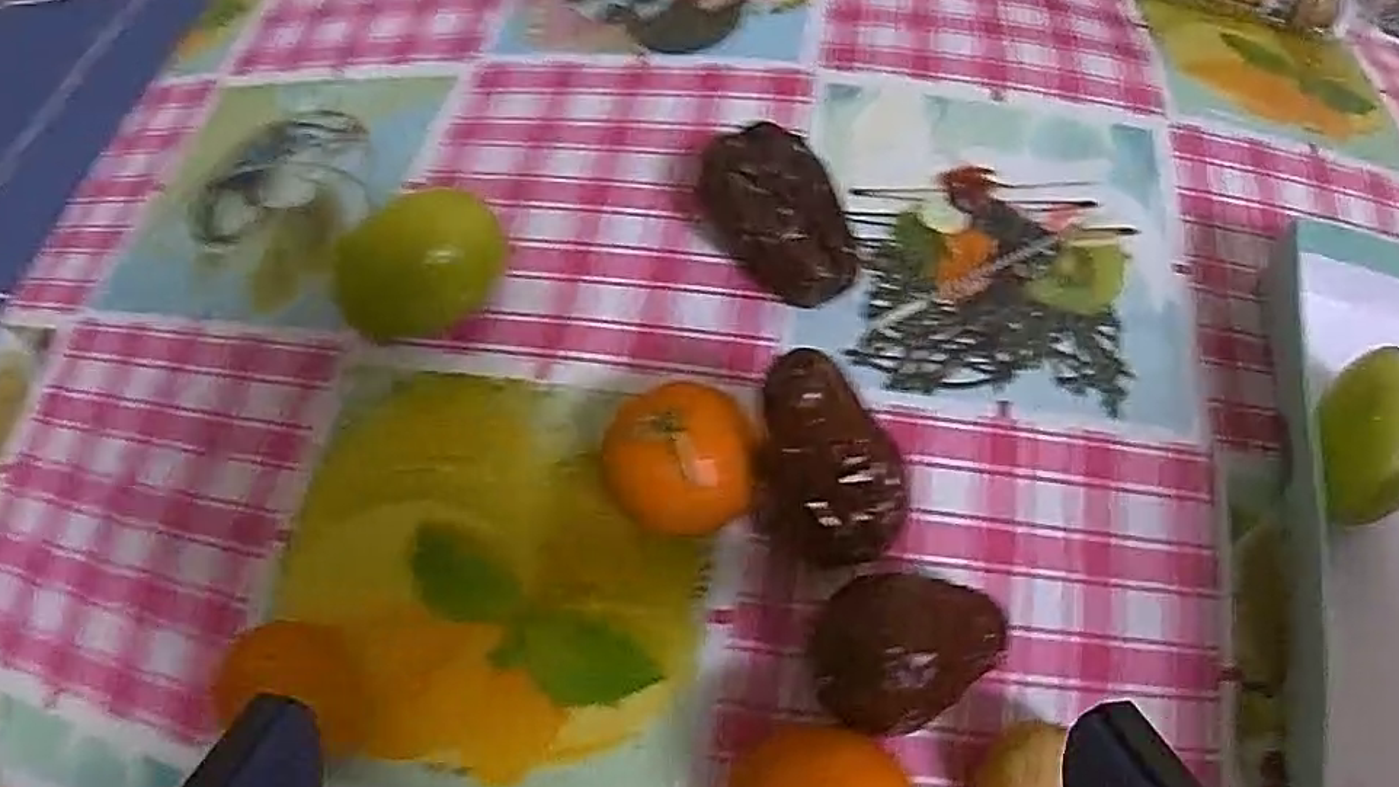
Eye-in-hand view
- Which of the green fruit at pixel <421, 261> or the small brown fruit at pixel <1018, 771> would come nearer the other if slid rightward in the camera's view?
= the green fruit
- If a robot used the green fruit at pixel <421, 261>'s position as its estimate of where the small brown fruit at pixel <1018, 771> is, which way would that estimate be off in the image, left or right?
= left
